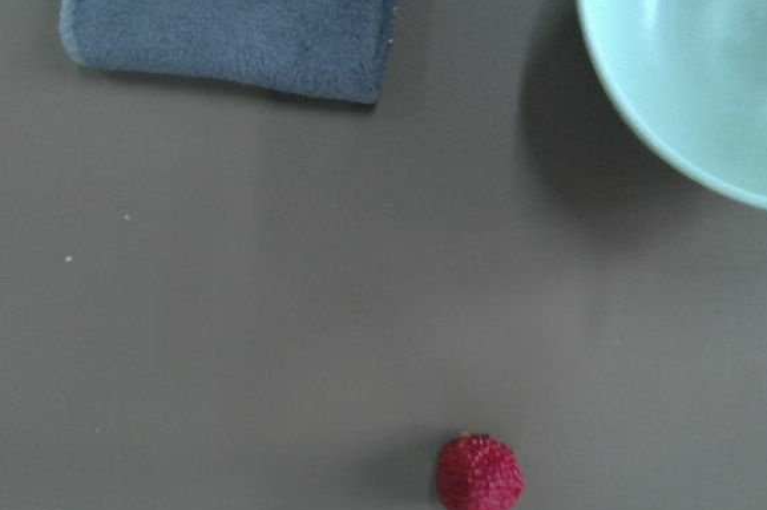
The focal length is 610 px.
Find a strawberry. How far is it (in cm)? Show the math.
Pixel: (480, 476)
Endpoints: (436, 480), (523, 480)
Span in the image = 523 - 436 = 87 px
Physical span ≈ 3.1 cm
Depth = focal length × physical span / span in the image = 610 × 3.1 / 87 = 21.7 cm
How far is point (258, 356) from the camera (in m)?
0.249
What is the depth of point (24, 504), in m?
0.269
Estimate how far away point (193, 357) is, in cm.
25.3
